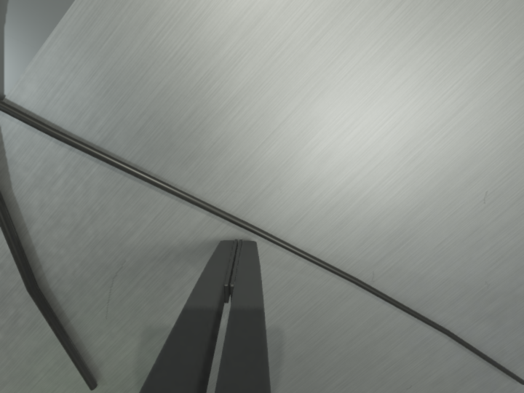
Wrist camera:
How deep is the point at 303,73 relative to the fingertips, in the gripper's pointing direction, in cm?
0.7 centimetres.
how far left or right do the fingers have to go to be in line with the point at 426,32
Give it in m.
Best guess: 0.074 metres right.
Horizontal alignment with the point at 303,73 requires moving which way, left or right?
Right, I think.
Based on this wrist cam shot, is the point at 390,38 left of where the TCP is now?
No
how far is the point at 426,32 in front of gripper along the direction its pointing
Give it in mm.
The point at 426,32: 12 millimetres.
